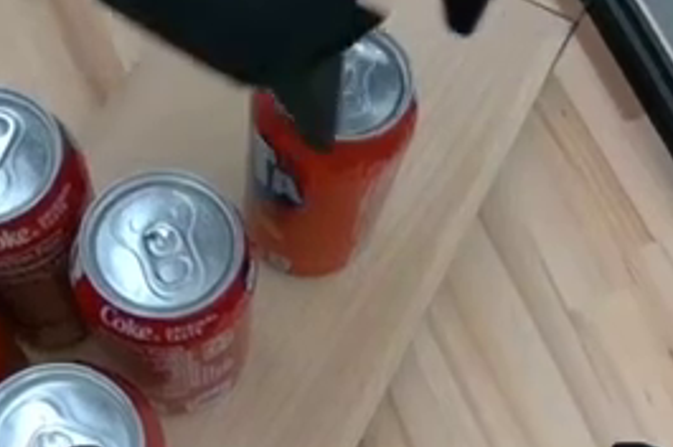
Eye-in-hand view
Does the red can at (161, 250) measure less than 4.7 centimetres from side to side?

no

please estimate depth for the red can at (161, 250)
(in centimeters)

27.8 centimetres

